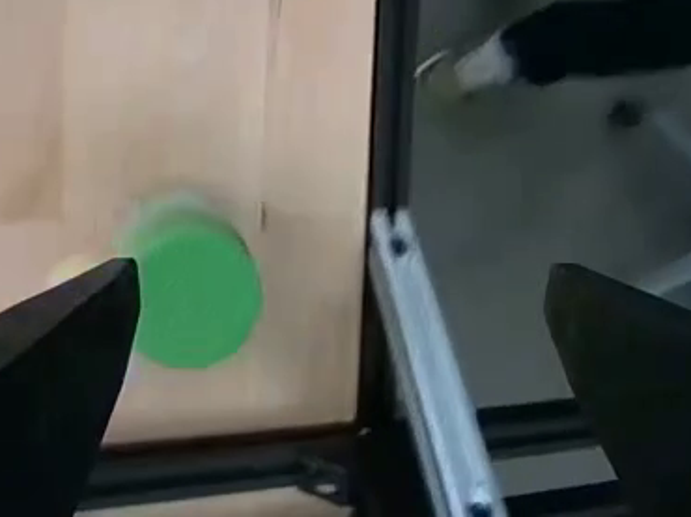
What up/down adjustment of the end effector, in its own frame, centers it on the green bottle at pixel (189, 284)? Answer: 4.1 cm down.
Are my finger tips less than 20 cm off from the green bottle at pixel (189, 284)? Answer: Yes.
